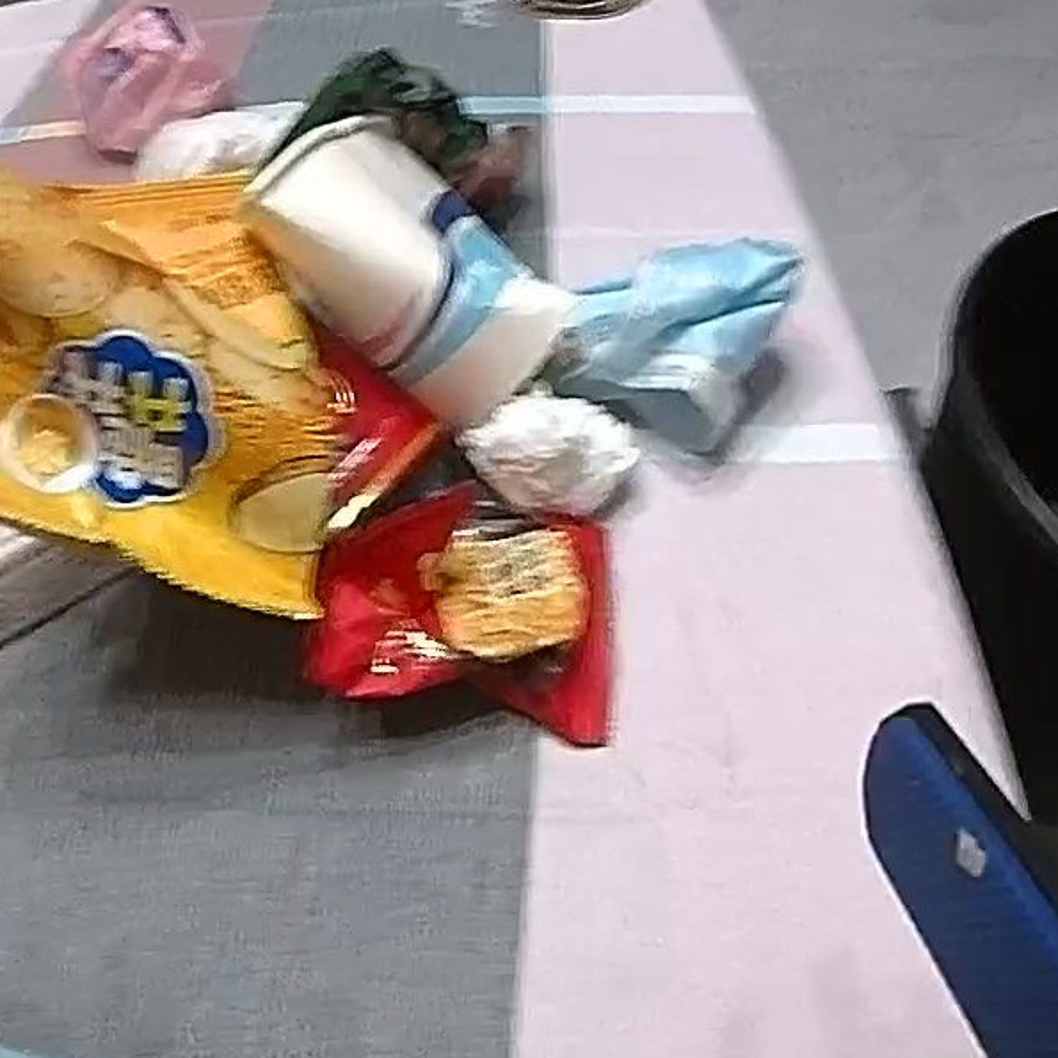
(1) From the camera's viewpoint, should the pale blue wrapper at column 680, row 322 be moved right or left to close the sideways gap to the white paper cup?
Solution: Left
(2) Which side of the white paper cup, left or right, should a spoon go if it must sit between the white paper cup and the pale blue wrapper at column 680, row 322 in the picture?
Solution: Right
